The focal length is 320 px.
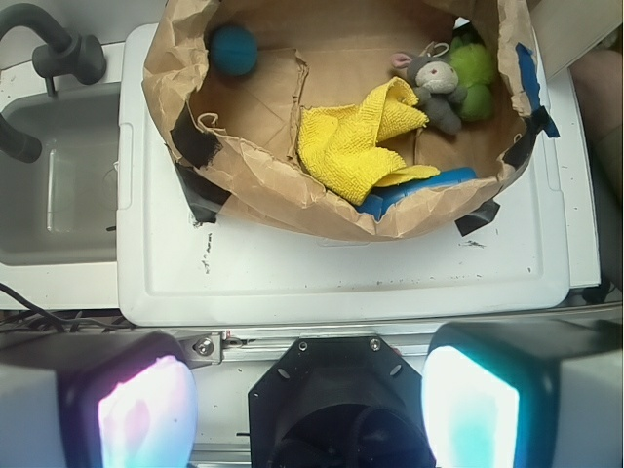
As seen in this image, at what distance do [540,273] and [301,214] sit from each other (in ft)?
0.782

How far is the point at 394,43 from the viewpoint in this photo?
289 millimetres

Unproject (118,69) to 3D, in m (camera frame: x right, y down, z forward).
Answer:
(-0.189, -0.180, 0.325)

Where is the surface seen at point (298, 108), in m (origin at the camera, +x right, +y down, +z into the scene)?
(0.002, -0.115, 0.282)

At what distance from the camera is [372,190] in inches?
9.51

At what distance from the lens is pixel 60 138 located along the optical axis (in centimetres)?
38.0

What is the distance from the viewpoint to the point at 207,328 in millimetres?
282

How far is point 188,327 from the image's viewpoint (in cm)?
28.5

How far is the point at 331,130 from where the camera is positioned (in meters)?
0.251

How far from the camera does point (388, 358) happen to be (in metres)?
0.259

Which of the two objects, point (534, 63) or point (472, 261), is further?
point (472, 261)

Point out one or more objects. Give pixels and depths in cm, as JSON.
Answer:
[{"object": "blue ball", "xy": [232, 49], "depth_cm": 26.1}, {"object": "sink", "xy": [58, 185], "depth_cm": 38.3}]

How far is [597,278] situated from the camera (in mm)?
271

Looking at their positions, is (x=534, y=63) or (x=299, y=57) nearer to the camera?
(x=534, y=63)

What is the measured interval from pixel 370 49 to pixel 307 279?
0.219 metres

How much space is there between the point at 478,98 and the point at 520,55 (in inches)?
2.96

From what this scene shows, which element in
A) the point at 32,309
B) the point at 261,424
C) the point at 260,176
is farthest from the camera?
the point at 32,309

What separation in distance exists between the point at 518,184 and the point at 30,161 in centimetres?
42.4
